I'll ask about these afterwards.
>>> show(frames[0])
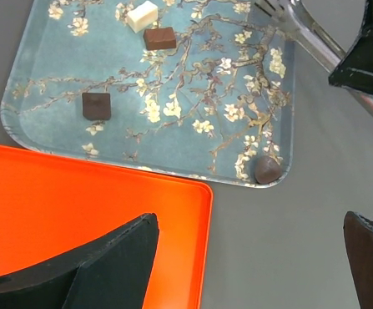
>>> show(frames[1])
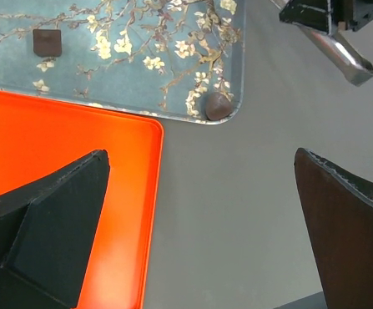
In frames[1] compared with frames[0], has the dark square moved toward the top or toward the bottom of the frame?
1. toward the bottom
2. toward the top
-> 2
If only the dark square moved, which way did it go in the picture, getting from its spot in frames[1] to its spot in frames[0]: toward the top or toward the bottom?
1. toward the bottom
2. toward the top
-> 1
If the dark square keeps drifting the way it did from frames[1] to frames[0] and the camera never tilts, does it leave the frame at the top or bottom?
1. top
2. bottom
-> 2
